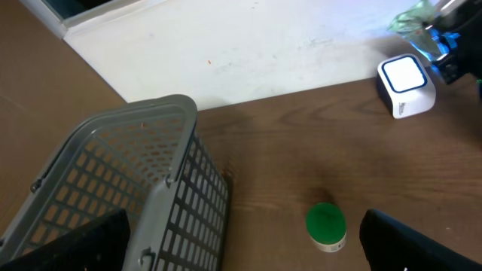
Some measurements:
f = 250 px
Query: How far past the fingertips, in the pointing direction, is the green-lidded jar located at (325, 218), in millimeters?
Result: About 241 millimeters.
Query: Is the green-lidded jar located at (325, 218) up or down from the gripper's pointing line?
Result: Down.
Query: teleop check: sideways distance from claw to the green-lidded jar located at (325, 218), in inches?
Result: Right by 5.6 inches.
